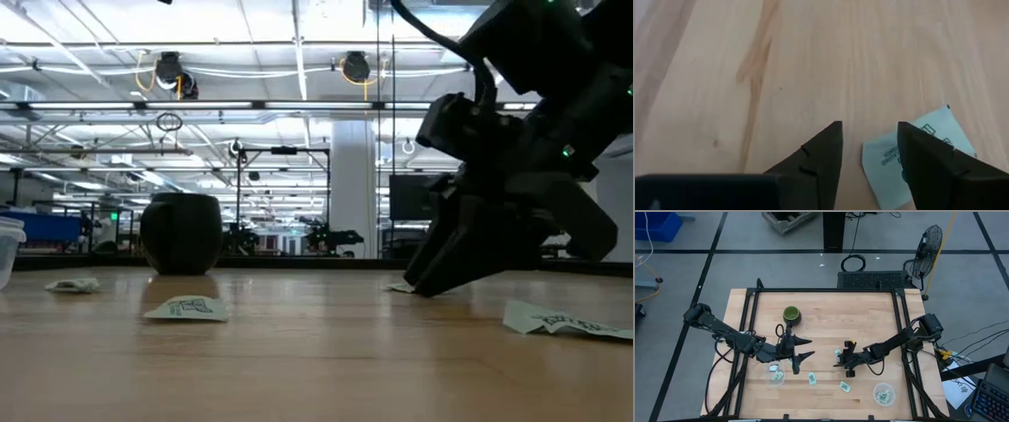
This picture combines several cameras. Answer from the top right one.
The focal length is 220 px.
To get the tool pointing straight at the packet at (x=885, y=175), which way do I go and by how much? Report lengths in mm.
8 mm to the right, 17 mm down

What depth would a depth sensor at the camera report for the packet at (x=885, y=175)? Report lengths in mm.
102 mm

